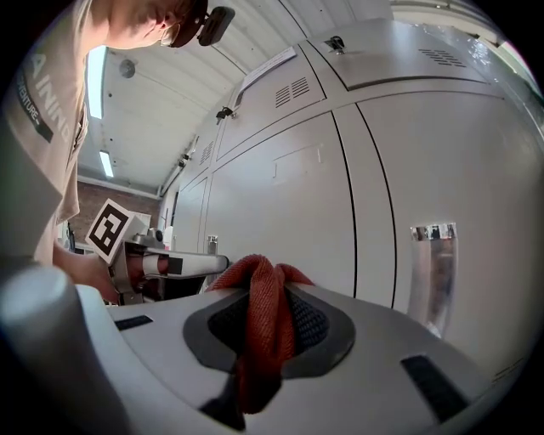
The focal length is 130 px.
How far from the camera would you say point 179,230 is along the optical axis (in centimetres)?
36.7

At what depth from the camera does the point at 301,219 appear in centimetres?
12.8

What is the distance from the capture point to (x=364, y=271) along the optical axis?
87 mm

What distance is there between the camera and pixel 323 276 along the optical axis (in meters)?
0.105

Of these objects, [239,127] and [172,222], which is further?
[172,222]

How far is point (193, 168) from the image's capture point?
0.394 m

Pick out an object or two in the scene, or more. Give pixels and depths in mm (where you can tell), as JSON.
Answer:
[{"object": "dark head cam", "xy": [214, 25]}, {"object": "locker door", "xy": [289, 196], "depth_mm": 142}, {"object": "red cloth", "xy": [260, 296], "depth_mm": 79}]

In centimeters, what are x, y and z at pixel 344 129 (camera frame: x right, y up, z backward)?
(7.7, 9.6, -11.3)

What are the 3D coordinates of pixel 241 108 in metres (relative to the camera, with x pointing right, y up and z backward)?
(-0.082, 0.288, -0.272)

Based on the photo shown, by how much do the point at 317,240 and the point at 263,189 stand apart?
0.096 m

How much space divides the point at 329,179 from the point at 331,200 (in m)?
0.021

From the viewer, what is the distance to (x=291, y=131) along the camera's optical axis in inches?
6.12

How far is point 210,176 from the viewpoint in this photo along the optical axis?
0.282 meters

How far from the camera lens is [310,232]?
0.395 feet

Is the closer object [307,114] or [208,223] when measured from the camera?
[307,114]

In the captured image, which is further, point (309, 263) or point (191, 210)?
point (191, 210)

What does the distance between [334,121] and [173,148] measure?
295.5cm

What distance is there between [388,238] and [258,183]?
15.9 centimetres
